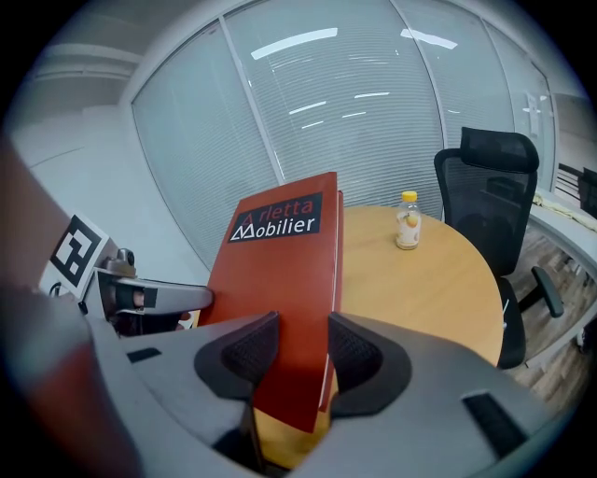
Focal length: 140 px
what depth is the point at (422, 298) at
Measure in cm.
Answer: The camera is 23.6 cm from the point at (422, 298).
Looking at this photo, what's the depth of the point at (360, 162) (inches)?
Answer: About 28.4 in from the camera.
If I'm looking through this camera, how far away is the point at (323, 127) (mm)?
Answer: Around 649 mm.
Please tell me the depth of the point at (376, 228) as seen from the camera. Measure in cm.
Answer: It's about 52.5 cm away.
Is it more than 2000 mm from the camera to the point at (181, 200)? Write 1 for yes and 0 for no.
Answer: 0
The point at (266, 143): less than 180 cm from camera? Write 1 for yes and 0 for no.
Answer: 1
